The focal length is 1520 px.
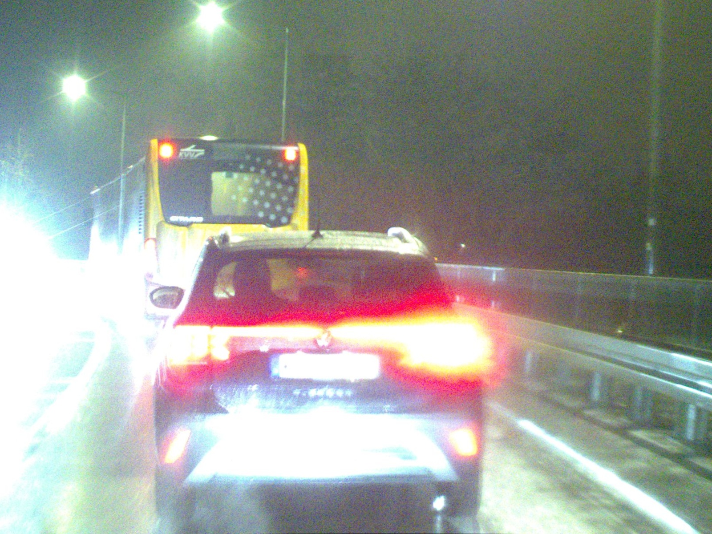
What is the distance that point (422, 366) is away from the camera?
708 cm

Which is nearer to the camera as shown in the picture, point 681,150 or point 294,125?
point 294,125

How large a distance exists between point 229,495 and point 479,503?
1.16 metres

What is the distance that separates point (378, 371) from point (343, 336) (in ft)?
0.75

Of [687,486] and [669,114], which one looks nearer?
[687,486]

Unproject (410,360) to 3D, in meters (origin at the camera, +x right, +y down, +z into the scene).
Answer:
(0.25, 0.43, 7.07)

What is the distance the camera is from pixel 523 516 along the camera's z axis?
7057mm

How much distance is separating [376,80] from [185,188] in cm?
1561

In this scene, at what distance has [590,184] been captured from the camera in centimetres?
5314

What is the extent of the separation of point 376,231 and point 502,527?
4.86 ft

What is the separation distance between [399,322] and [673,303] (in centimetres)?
1381

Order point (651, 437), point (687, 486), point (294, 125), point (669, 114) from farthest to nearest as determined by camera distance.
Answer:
point (669, 114)
point (651, 437)
point (687, 486)
point (294, 125)

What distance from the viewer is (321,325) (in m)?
7.06

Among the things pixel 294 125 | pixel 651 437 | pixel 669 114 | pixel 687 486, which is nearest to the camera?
pixel 294 125

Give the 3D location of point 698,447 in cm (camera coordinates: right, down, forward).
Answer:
(234, 122, 1038)

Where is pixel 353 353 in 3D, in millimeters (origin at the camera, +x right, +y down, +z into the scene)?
(-14, 399, 7074)

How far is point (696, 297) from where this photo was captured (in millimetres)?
19292

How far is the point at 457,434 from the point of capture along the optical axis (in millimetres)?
7109

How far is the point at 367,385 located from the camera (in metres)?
7.01

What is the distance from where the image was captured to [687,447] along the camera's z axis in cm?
1042

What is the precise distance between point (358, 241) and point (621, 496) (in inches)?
103

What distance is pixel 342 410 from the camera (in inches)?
278

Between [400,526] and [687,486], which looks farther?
[687,486]
